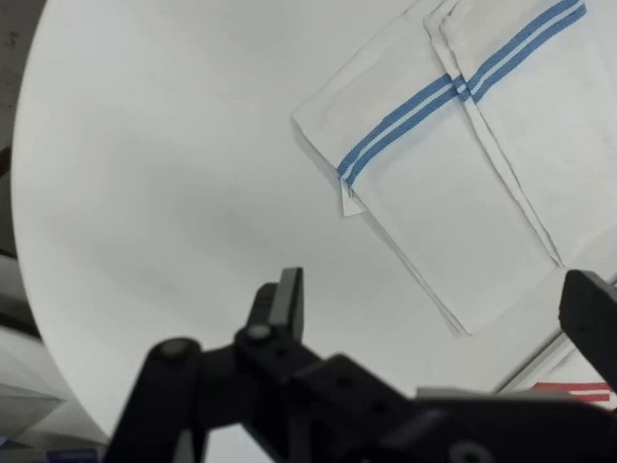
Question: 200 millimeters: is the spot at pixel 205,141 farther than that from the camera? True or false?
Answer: True

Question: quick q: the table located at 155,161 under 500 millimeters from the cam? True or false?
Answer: True

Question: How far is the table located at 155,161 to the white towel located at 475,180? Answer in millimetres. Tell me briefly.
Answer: Close to 298 millimeters.

